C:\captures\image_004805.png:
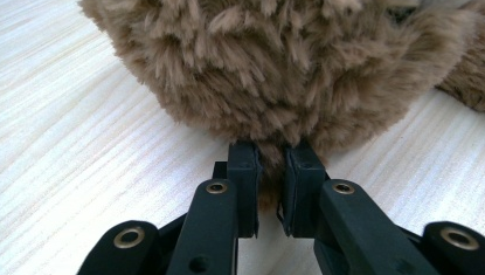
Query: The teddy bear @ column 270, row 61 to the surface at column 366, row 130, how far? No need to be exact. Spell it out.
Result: Forty-eight millimetres
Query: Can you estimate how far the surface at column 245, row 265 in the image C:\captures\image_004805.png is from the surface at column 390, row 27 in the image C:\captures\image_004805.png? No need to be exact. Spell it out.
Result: Ninety-one millimetres
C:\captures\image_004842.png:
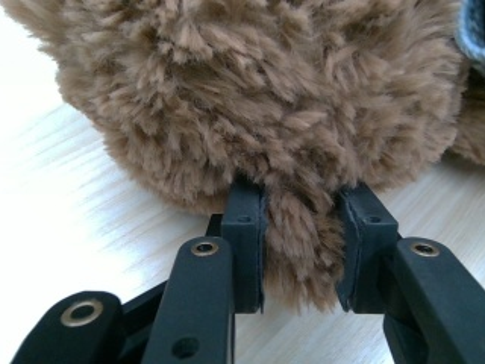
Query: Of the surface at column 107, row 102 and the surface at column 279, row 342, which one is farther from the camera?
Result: The surface at column 279, row 342
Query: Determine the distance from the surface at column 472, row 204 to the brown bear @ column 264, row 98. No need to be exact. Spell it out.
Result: One hundred thirty-four millimetres
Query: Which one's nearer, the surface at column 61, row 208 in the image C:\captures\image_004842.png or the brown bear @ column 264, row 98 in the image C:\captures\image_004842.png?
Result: The brown bear @ column 264, row 98 in the image C:\captures\image_004842.png
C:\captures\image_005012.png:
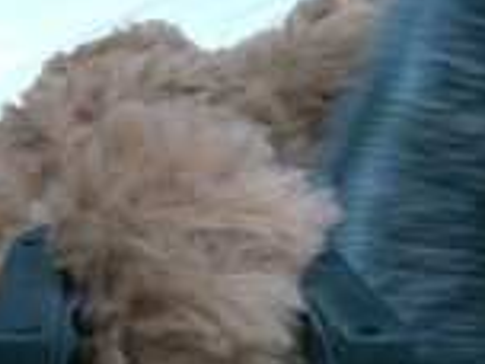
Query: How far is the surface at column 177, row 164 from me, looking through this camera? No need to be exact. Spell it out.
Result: Ninety-seven millimetres
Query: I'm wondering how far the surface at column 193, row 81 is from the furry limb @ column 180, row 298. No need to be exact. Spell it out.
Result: Eighty-nine millimetres
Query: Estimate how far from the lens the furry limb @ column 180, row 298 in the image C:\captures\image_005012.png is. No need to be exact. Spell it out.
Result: Eighty-six millimetres
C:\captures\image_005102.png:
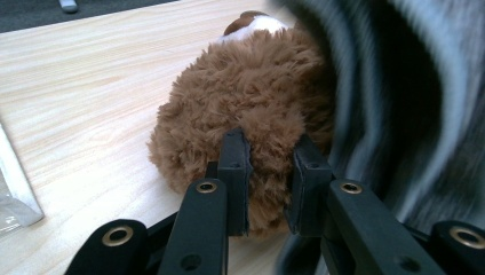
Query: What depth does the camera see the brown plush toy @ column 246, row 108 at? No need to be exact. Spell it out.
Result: One hundred seven millimetres
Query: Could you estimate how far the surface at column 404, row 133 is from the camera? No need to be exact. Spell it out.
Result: Ninety-eight millimetres
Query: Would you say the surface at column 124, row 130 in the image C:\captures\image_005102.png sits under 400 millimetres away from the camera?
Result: Yes
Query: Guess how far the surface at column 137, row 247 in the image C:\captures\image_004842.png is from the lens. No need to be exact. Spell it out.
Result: One hundred thirty-five millimetres
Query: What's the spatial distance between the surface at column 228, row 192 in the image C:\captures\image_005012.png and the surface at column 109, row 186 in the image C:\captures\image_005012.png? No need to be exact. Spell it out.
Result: Sixteen millimetres
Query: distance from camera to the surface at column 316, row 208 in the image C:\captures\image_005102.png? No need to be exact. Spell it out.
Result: Eighty-one millimetres
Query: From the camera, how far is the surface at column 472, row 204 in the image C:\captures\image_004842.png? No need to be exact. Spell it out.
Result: One hundred fifty-four millimetres
